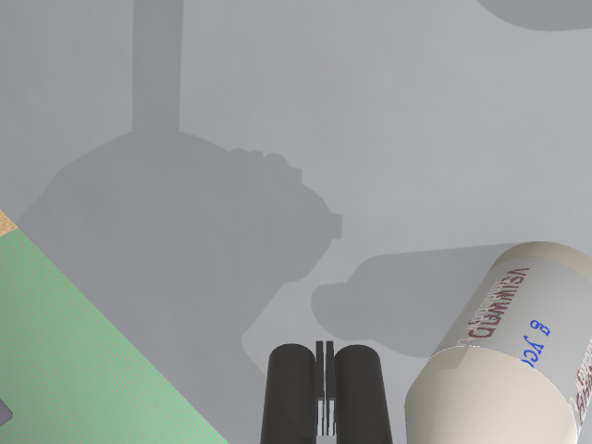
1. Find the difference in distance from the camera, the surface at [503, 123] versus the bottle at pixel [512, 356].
about 50 millimeters
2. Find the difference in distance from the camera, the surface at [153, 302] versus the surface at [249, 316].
about 65 millimeters
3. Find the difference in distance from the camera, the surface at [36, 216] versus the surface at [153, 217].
about 102 millimeters
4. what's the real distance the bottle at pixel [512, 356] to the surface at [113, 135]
about 301 millimeters
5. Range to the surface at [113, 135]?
about 388 millimeters
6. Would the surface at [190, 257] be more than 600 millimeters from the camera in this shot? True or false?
false
